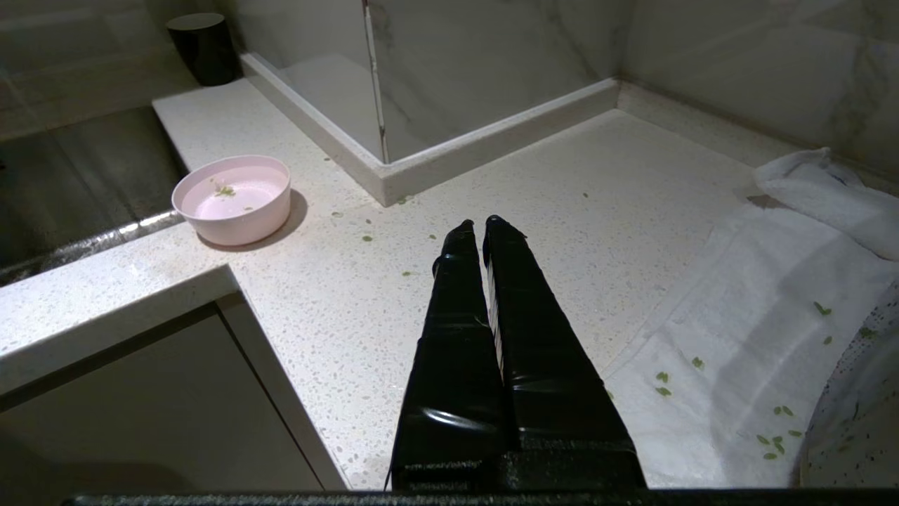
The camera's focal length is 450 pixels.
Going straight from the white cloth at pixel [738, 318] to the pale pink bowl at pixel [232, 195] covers 55 cm.
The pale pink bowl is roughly 12 cm across.
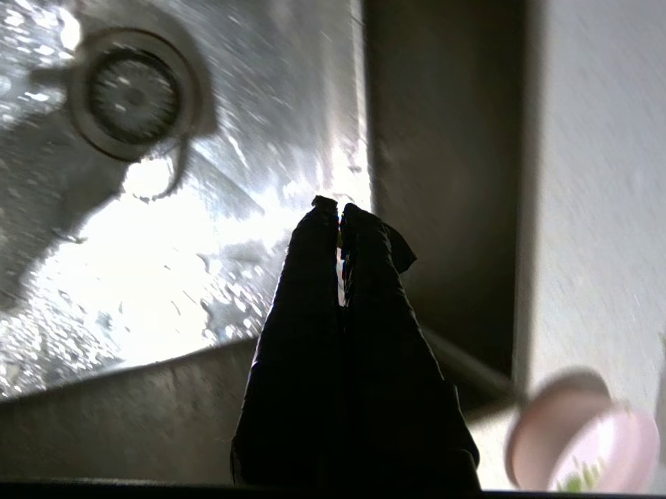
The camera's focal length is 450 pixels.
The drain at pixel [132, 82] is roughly 11 cm across.
